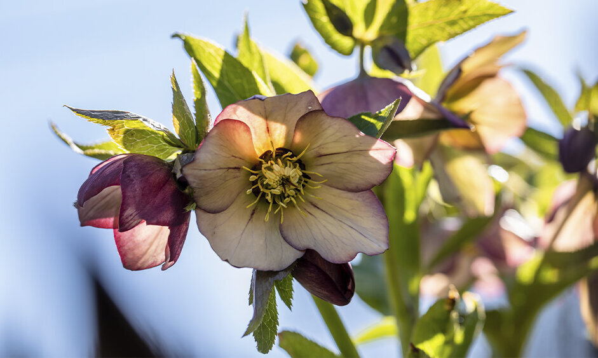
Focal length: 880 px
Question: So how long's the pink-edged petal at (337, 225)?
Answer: ~1.4 in

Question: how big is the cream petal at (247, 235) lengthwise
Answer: ~1.4 in

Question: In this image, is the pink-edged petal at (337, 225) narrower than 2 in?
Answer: yes

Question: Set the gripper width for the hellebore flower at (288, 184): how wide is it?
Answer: ~2.6 in

